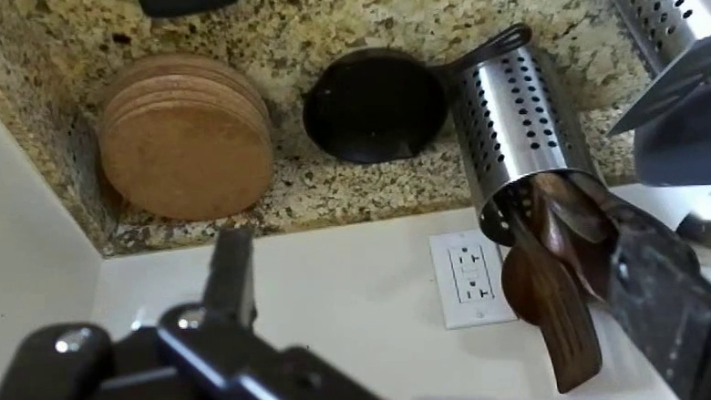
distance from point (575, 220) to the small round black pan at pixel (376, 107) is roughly 10.0 in
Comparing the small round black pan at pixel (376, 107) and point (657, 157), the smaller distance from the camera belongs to point (657, 157).
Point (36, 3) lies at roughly 24.8 in from the camera.
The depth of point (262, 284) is 28.8 in.
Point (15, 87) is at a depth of 23.9 in.
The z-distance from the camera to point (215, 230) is 30.4 in.
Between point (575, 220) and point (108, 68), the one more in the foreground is point (575, 220).
